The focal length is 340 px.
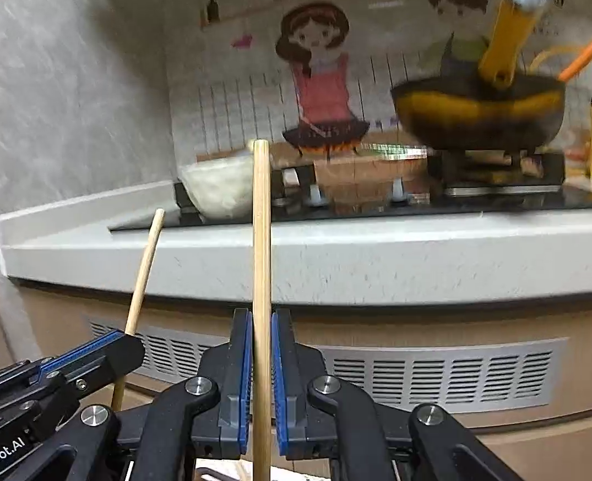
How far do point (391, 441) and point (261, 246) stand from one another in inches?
3.46

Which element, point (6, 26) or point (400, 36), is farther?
point (400, 36)

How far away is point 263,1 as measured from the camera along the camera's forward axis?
2.491ft

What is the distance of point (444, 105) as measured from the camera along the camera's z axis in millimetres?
382

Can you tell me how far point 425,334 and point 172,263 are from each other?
0.239 m

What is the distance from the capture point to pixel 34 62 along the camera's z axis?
460 mm

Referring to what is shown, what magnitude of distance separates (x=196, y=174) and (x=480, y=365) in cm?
36.2

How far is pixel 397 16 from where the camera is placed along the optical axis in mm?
683

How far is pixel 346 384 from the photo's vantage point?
0.270 ft

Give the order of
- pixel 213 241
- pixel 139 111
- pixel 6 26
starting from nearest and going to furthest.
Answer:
1. pixel 213 241
2. pixel 6 26
3. pixel 139 111

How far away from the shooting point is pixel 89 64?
60.6 centimetres

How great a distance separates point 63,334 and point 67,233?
0.621ft

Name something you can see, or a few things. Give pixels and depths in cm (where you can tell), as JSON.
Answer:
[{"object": "yellow handle", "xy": [512, 38], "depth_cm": 22.2}, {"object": "stove", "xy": [372, 208]}, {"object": "grey kitchen counter", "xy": [371, 253], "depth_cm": 24.7}]

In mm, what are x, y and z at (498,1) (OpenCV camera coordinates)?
(541, -594, 587)

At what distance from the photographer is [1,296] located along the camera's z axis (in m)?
0.424

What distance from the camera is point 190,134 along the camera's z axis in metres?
0.921

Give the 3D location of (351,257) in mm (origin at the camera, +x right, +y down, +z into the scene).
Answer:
(42, 13, 253)

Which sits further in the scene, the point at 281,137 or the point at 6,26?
the point at 281,137
